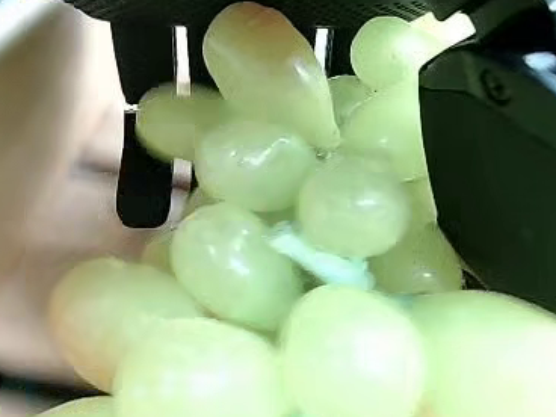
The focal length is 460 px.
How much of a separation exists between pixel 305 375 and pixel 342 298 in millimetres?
12

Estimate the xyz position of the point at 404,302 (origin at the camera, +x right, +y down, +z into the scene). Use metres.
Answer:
(0.019, 0.014, 0.072)

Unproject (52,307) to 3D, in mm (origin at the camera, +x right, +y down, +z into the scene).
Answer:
(-40, 18, 82)

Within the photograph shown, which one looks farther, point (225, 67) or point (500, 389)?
point (225, 67)

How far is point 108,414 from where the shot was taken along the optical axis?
7.5cm

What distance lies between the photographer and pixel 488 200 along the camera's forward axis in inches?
2.84

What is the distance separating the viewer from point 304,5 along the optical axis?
0.08 metres

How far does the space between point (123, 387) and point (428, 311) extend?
1.82 inches

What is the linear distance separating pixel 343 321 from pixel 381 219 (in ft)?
0.07

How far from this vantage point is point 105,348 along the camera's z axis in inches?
3.00

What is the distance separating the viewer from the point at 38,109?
136 millimetres

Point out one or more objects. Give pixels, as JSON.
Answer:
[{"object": "green grapes", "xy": [263, 286]}]

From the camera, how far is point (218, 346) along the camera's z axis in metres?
0.07

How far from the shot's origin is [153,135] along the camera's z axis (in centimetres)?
10.2

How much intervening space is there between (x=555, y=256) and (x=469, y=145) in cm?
1.9

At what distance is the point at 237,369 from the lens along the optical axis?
0.07m
